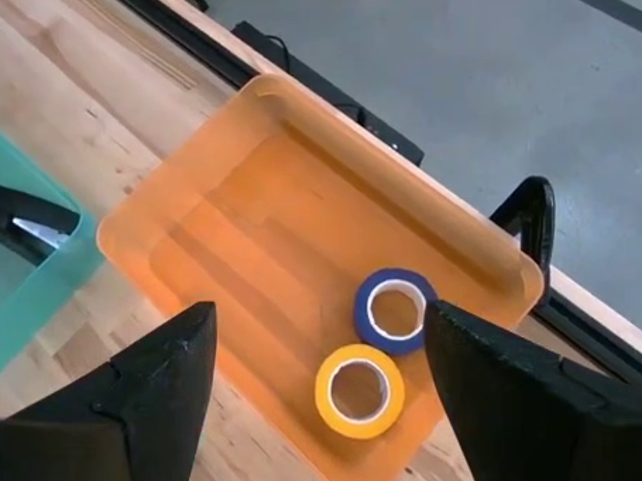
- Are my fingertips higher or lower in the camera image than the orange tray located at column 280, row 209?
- Lower.
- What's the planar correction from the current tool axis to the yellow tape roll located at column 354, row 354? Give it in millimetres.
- Right: 39 mm, down: 131 mm.
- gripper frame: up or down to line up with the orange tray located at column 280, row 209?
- Down.
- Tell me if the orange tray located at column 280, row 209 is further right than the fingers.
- No.
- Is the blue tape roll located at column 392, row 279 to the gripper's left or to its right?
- Right.
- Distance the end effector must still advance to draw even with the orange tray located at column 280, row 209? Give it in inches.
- 10.9 in.
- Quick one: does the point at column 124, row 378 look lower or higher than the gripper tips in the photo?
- Lower.
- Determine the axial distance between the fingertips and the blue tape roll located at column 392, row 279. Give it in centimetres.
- 21.0 cm.
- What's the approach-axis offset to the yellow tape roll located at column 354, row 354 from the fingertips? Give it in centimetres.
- 17.5 cm.
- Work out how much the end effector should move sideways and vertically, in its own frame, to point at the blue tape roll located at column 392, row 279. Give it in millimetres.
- Right: 70 mm, down: 90 mm.
